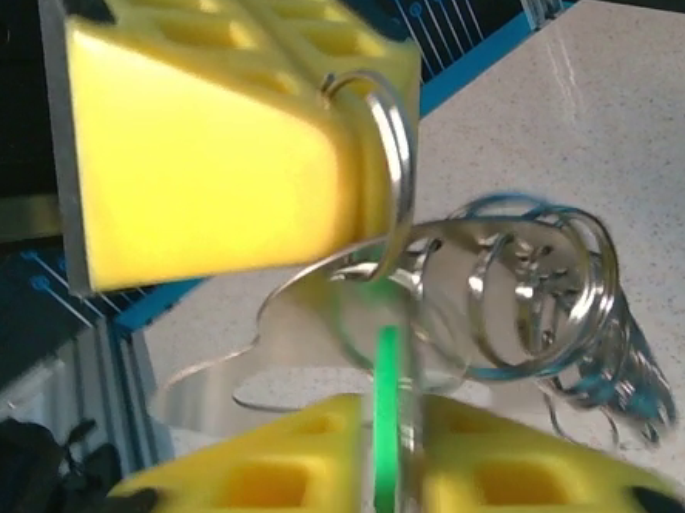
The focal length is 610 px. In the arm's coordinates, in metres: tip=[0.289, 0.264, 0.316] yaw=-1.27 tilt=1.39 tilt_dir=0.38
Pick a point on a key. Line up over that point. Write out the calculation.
Key: at (388, 398)
Going straight down, the gripper lands at: (390, 425)
Error right in the picture ≈ 0.009 m
Error up in the picture ≈ -0.009 m, after correcting for the viewing angle (in raw pixels, the point is above the landing spot)
Picture right, in the arm's axes = (cos(yaw), sin(yaw)) = (cos(-1.27), sin(-1.27)) = (0.296, -0.955)
Picture up, in the arm's axes = (-sin(yaw), cos(yaw)) = (0.955, 0.296)
Move = error right · picture right + error up · picture up = 0.009 · (0.296, -0.955) + (-0.009) · (0.955, 0.296) = (-0.006, -0.011) m
New position = tip + move = (0.289, 0.264) + (-0.006, -0.011) = (0.283, 0.253) m
Length of the move = √((-0.006)² + (-0.011)²) = 0.013 m
Lined up before moving (within 0.02 m)? 0.013 < 0.02, so yes
